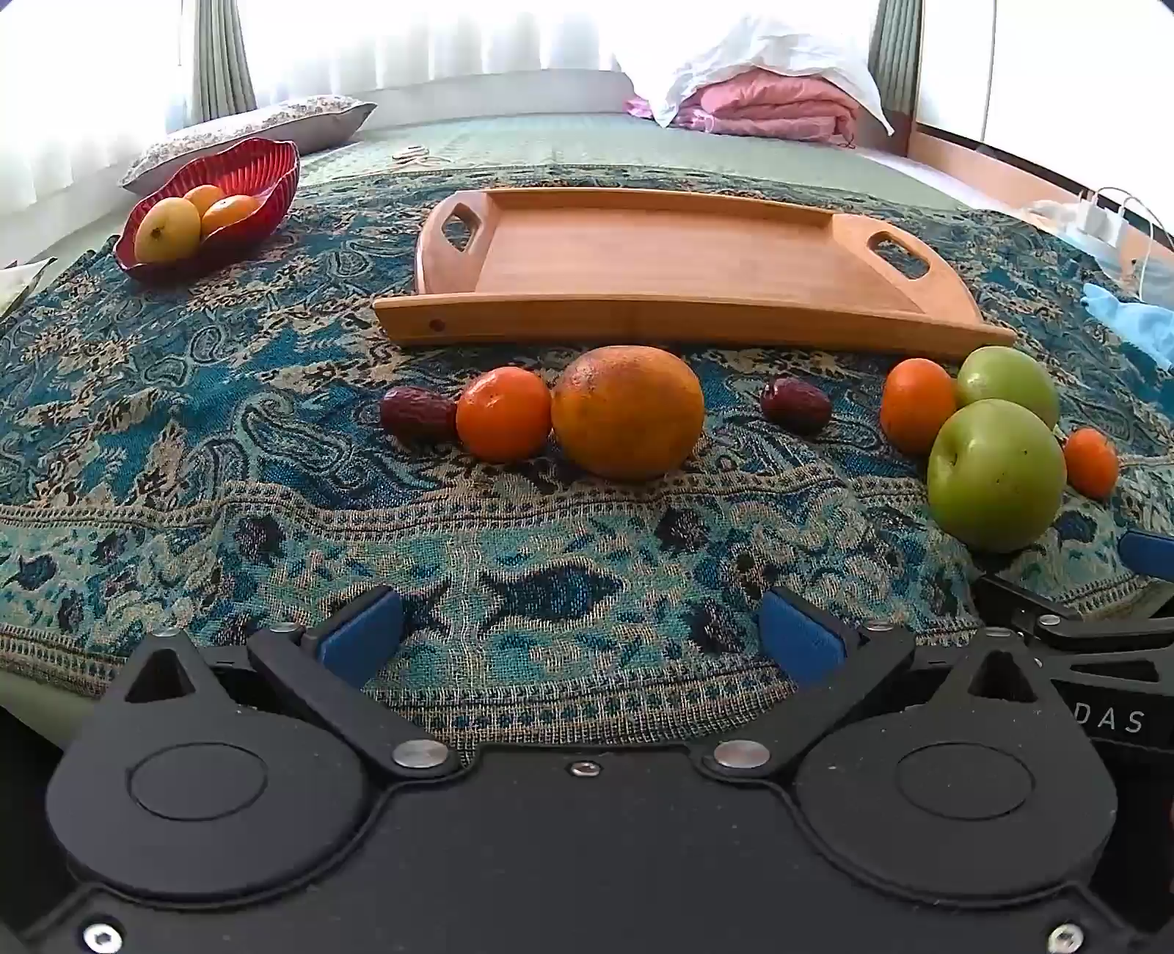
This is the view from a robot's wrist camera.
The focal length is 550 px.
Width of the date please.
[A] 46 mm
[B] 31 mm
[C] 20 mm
[C]
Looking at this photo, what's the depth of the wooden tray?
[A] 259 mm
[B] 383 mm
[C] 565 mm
[A]
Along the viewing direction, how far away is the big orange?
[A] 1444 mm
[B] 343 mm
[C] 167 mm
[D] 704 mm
[C]
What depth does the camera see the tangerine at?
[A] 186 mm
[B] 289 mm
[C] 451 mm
[A]
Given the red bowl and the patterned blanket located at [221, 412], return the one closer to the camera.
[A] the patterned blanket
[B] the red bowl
[A]
